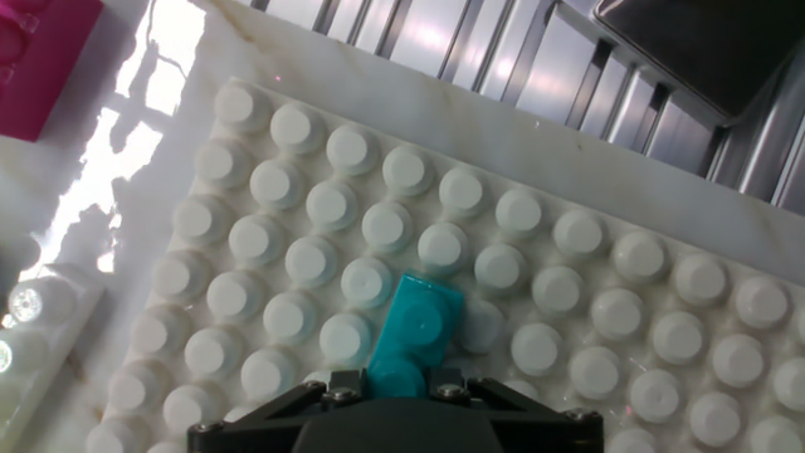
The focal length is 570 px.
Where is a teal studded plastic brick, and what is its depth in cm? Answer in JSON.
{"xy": [425, 303], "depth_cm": 22.6}
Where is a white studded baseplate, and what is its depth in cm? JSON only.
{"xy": [627, 326], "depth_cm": 29.5}
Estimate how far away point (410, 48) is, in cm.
34.3
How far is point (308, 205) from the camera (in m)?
0.301
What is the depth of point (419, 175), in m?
0.298
